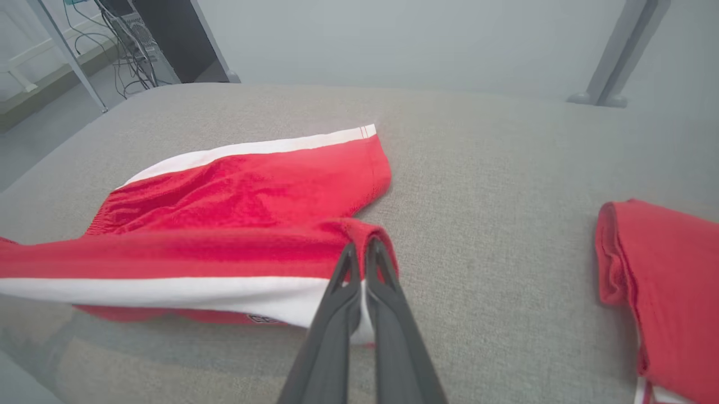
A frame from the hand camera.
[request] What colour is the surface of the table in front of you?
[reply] The table's surface is grey.
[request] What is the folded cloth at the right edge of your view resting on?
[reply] On the table
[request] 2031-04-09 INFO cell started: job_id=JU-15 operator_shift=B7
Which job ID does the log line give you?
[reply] The job ID is JU-15.
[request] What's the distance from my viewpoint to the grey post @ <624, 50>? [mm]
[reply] roughly 496 millimeters
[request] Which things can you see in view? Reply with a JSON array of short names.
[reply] ["red and white garment", "folded red cloth", "table", "gripper fingers", "cables", "wall"]
